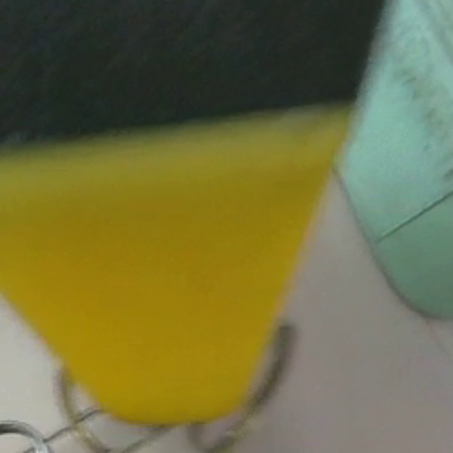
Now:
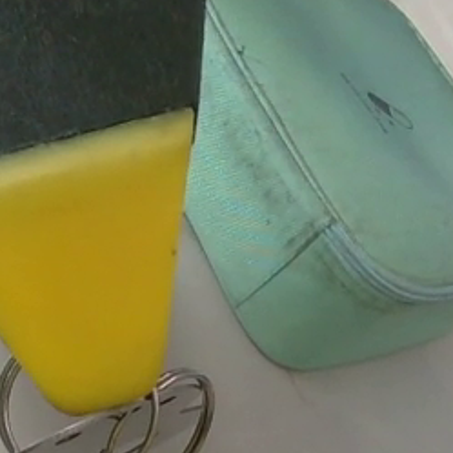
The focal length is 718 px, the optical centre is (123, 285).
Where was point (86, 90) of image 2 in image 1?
moved
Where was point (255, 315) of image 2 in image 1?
[397, 253]
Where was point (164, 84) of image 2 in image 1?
moved
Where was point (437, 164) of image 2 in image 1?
out of view
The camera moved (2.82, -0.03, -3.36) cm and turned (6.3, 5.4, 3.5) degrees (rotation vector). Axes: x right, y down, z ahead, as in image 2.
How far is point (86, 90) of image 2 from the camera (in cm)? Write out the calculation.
In image 1: it moved, so can't triangulate
Depth by eye ≈ 8.0 cm
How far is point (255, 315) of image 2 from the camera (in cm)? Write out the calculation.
In image 1: (397, 253)
Lens distortion: small
Corrected for the turn = (397, 253) rotated by (-6.3, -5.4, -3.5) degrees = (322, 318)
Shift in x = 322 − 255 = 67 px
Pixels from centre = 322 − 123 = 199 px
Depth = (focal length × move right − pixels from centre × move ahead) / shift = (718 × 2.82 − 199 × (-3.36)) / 67 = (2024.76 − (-668.64)) / 67 = 2693.4 / 67 = 40.2 cm
